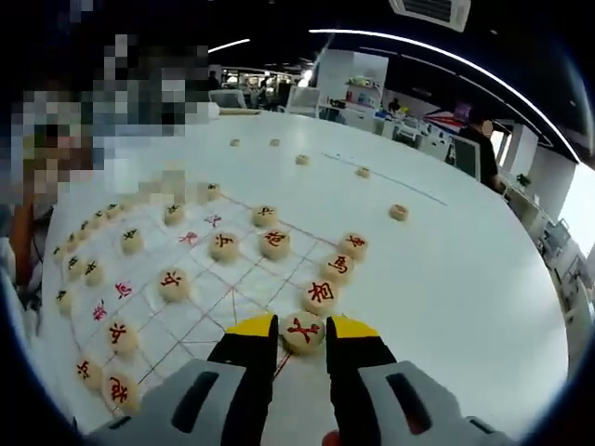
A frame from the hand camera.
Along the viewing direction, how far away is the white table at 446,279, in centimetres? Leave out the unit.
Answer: 16.8
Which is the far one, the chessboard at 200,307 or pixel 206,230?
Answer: pixel 206,230
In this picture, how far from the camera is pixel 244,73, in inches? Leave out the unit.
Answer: 145.7
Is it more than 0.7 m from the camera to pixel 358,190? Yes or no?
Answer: No.
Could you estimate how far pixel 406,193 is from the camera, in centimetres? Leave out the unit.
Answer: 32.5
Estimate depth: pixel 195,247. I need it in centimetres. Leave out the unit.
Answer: 16.7
